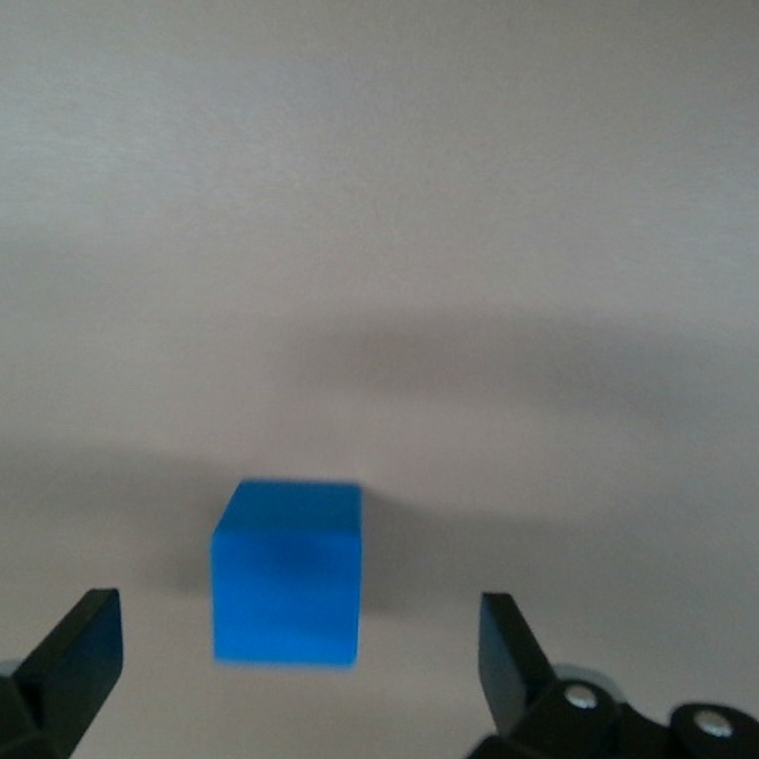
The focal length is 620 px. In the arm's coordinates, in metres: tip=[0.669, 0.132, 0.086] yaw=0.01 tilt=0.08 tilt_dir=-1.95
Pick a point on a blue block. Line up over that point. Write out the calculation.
Blue block: pixel (288, 572)
Where the gripper would land: (317, 539)
Error right in the picture ≈ -0.010 m
Error up in the picture ≈ -0.011 m
Picture right, in the arm's axes = (cos(yaw), sin(yaw)) = (cos(0.01), sin(0.01)) = (1.000, 0.010)
Picture up, in the arm's axes = (-sin(yaw), cos(yaw)) = (-0.010, 1.000)
Move = error right * picture right + error up * picture up = -0.010 * (1.000, 0.010) + (-0.011) * (-0.010, 1.000) = (-0.010, -0.011) m
Goal = tip + move = (0.669, 0.132) + (-0.010, -0.011) = (0.659, 0.121) m
Distance to move = sqrt((-0.010)^2 + (-0.011)^2) = 0.015 m
Lined up before the move (within 0.02 m)? 0.015 < 0.02, so yes
